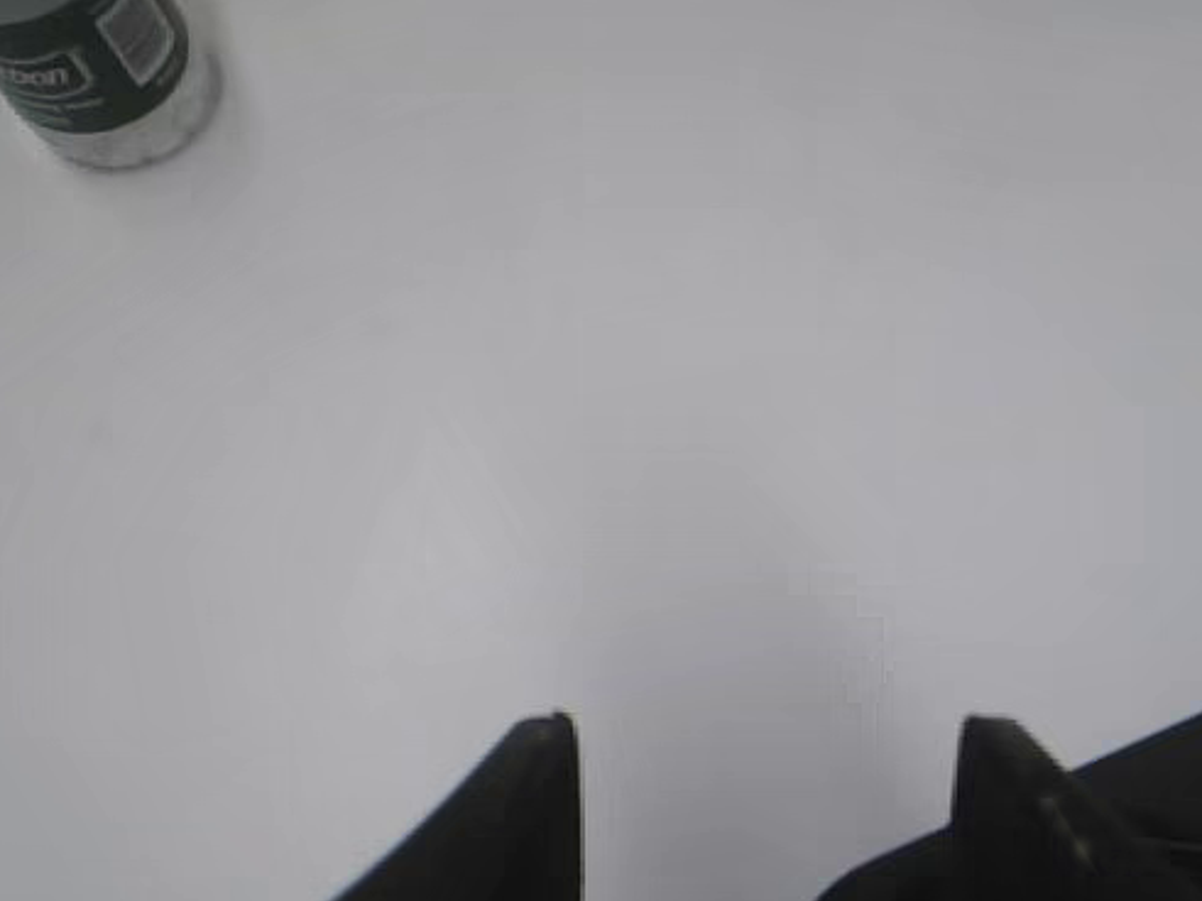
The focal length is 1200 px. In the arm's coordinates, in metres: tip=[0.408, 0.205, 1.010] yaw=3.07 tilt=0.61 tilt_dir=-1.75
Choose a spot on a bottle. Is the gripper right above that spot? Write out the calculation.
Bottle: pixel (67, 20)
Spot straight below the gripper: (690, 797)
Error right in the image: about -0.171 m
Error up in the image: about 0.200 m
Image right, in the arm's axes = (cos(yaw), sin(yaw)) = (cos(3.07), sin(3.07)) = (-0.997, 0.072)
Image up, in the arm's axes = (-sin(yaw), cos(yaw)) = (-0.072, -0.997)
Move = error right * image right + error up * image up = -0.171 * (-0.997, 0.072) + 0.200 * (-0.072, -0.997) = (0.156, -0.212) m
New position = tip + move = (0.408, 0.205) + (0.156, -0.212) = (0.564, -0.007) m
Distance to move = sqrt(0.156^2 + (-0.212)^2) = 0.263 m
Lined up (within 0.02 m)? 0.263 >= 0.02, so no
